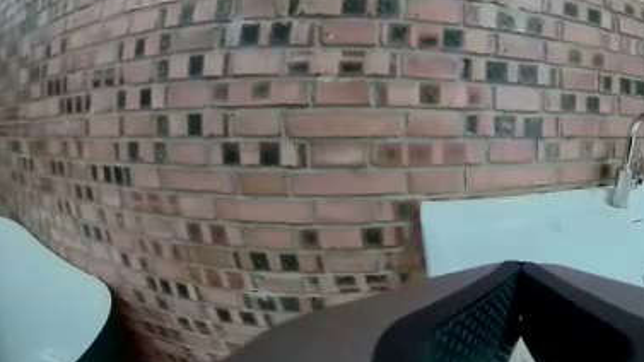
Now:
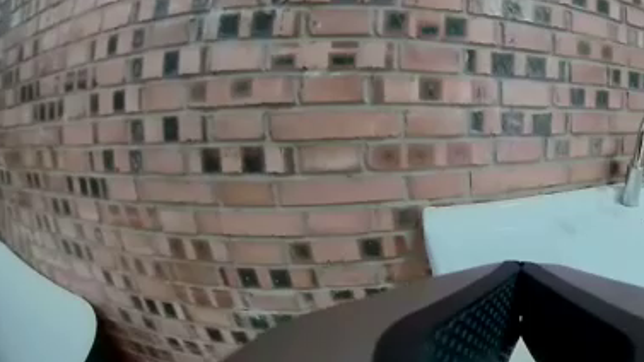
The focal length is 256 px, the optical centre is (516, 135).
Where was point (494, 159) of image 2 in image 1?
[487, 159]
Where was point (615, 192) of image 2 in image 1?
[605, 193]
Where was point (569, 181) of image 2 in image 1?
[560, 182]
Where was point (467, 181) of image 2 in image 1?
[462, 178]
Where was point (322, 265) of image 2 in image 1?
[327, 251]
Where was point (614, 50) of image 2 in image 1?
[605, 58]
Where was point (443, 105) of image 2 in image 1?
[441, 108]
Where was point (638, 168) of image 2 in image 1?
[626, 171]
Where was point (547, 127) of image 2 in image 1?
[538, 130]
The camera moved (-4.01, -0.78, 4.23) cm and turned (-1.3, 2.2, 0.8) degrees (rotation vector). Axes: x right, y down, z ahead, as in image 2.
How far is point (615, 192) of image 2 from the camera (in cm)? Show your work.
Match in image 1: (605, 193)
Lens distortion: small
With the camera's turn undone = (605, 193) rotated by (1.3, -2.2, -0.8) degrees = (594, 185)
Disparity in x = 594 - 615 = -21 px
Pixels from centre = 594 - 516 = 78 px
Depth = (focal length * move right - pixels from centre * move ahead) / disparity = (256 * (-4.01) - 78 * 4.23) / (-21) = (-1026.56 - 329.94) / (-21) = -1356.5 / (-21) = 64.6 cm
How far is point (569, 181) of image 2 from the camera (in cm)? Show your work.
Match in image 1: (560, 182)
Lens distortion: small
With the camera's turn undone = (560, 182) rotated by (1.3, -2.2, -0.8) degrees = (550, 175)
Disparity in x = 550 - 569 = -19 px
Pixels from centre = 550 - 516 = 34 px
Depth = (focal length * move right - pixels from centre * move ahead) / disparity = (256 * (-4.01) - 34 * 4.23) / (-19) = (-1026.56 - 143.82) / (-19) = -1170.38 / (-19) = 61.6 cm
